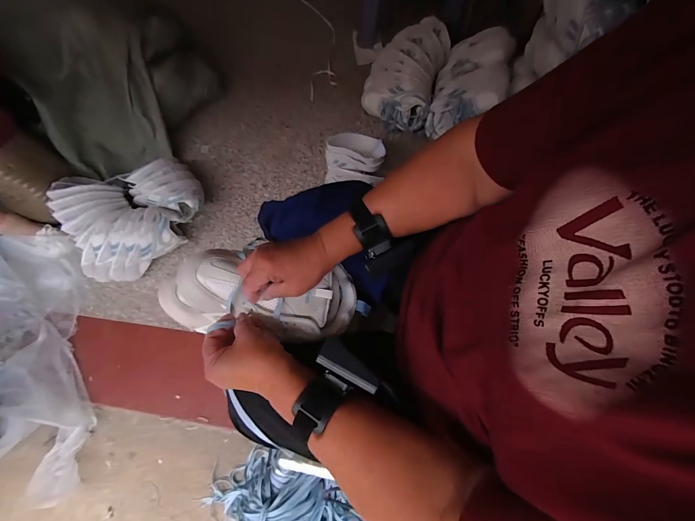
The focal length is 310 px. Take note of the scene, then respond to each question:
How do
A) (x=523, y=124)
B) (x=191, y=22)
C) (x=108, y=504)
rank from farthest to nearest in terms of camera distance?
(x=191, y=22), (x=108, y=504), (x=523, y=124)

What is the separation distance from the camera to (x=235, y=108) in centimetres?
113.4

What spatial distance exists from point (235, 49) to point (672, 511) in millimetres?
1500

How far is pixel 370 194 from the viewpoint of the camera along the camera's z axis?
14.02 inches

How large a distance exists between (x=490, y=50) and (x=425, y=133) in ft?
0.892

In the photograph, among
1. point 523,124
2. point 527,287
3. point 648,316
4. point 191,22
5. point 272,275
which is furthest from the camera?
point 191,22

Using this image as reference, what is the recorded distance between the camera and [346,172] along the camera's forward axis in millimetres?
838

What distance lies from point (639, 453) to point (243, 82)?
1.425m

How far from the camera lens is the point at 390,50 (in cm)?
98.7

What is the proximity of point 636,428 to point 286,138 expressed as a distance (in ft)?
3.668

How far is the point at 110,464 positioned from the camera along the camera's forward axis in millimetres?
775

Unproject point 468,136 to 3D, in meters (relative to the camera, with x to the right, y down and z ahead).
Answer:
(0.121, -0.124, 0.306)

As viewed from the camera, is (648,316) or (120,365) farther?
(120,365)

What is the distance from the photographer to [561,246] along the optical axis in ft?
0.688

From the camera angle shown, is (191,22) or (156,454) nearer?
(156,454)

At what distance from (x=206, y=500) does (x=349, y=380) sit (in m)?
0.709

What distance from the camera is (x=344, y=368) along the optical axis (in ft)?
1.029

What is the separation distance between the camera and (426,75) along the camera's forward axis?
938 millimetres

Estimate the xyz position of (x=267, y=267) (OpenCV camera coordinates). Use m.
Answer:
(-0.089, 0.008, 0.340)

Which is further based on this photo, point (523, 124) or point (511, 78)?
point (511, 78)

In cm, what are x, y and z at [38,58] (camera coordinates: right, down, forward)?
(-94.0, -61.4, 93.3)

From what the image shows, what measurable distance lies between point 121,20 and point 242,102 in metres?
0.423

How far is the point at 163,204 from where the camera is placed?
0.904 metres
